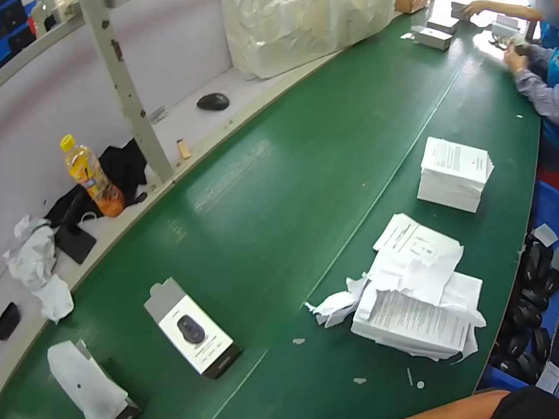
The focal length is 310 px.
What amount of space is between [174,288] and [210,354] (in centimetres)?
12.7

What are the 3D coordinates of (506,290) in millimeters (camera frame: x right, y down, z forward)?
(368, 145, 405)

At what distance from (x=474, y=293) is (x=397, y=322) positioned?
11.2cm

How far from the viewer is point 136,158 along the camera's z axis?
0.735 metres

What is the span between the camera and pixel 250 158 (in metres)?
0.698

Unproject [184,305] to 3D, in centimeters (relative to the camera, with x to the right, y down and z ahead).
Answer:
(-15.2, 14.9, 45.6)

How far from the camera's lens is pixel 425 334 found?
0.340 metres

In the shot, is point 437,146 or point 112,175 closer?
point 437,146

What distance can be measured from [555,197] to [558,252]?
7.41 inches

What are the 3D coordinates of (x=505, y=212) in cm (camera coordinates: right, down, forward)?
(44.1, 1.4, 49.7)

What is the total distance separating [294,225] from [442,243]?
10.55 inches

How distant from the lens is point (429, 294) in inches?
13.78

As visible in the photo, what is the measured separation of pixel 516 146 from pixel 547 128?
1.132ft

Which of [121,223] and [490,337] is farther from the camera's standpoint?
[121,223]

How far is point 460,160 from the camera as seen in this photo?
48.9 cm

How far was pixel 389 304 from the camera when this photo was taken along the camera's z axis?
0.377 metres

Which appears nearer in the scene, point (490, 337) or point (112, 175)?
point (490, 337)

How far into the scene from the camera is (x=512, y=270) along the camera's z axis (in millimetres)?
422

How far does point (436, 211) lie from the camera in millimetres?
529

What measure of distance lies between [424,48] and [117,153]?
1106 millimetres

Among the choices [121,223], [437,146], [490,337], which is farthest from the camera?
[121,223]

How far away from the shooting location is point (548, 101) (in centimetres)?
59.8

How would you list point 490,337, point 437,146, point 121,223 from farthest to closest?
point 121,223, point 437,146, point 490,337
